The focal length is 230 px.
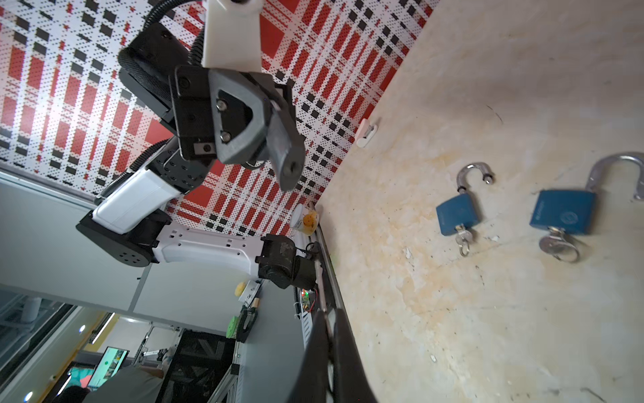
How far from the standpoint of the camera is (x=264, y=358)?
1.979 ft

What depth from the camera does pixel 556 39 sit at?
0.279 m

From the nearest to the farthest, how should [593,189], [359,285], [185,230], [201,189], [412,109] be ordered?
[593,189] → [359,285] → [185,230] → [412,109] → [201,189]

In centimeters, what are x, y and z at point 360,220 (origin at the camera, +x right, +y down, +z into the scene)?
(7.4, 4.7, 48.8)

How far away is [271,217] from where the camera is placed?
0.805 metres

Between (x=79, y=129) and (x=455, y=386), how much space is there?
3.042 feet

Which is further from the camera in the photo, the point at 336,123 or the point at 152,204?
the point at 336,123

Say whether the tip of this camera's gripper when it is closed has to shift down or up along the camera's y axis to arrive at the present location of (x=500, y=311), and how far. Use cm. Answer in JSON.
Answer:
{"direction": "down", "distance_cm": 5.3}

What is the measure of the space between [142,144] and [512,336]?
85.0cm

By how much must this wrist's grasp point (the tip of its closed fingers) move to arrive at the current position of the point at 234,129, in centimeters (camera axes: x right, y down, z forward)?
(-7.0, -9.9, 8.1)

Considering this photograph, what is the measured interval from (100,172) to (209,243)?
0.484 m

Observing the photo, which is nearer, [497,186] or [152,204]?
[497,186]

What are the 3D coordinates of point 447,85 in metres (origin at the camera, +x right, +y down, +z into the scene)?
(0.226, -0.194, 0.419)

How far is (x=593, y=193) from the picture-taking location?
0.187 metres

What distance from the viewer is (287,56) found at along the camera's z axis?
0.624m

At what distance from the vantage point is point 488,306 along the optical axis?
227 millimetres

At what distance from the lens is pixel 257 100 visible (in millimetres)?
133

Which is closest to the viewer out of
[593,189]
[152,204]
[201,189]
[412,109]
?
[593,189]

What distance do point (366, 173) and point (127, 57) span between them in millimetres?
445

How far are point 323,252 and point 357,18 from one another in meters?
0.598

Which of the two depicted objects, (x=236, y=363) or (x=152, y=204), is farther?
(x=236, y=363)

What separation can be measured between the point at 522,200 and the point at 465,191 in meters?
0.064

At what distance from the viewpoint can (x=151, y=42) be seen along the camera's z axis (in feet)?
0.685

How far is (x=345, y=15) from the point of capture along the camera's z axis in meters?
0.613

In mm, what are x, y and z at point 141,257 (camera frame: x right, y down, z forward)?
(-336, 103, 409)

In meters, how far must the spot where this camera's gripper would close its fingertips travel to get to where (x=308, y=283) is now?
0.418

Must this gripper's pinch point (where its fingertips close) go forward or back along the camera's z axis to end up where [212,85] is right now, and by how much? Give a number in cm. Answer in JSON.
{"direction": "forward", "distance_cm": 7.4}
